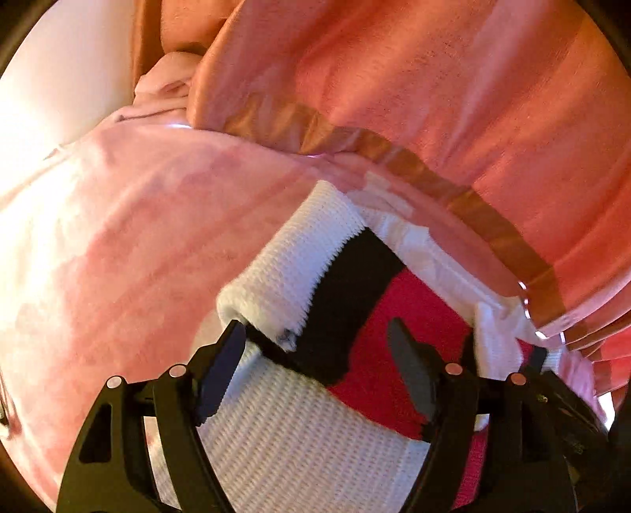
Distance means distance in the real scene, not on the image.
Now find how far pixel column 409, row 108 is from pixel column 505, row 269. 12.5 inches.
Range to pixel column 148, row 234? 7.5 inches.
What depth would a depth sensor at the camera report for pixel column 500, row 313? 10.4 inches.
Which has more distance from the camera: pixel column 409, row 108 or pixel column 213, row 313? Pixel column 409, row 108.
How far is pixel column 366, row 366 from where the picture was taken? 6.7 inches.
